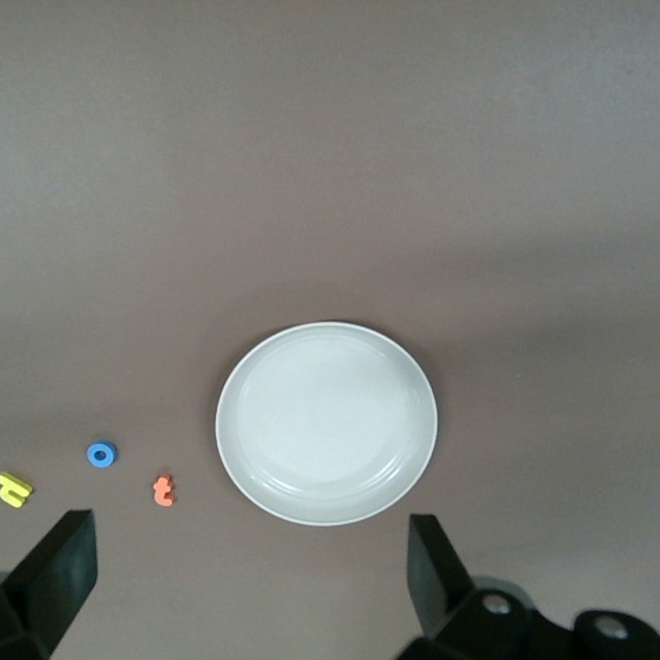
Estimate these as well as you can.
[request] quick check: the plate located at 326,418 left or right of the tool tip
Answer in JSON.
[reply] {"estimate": "right"}
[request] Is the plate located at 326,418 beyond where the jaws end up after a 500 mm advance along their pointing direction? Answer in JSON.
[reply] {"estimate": false}
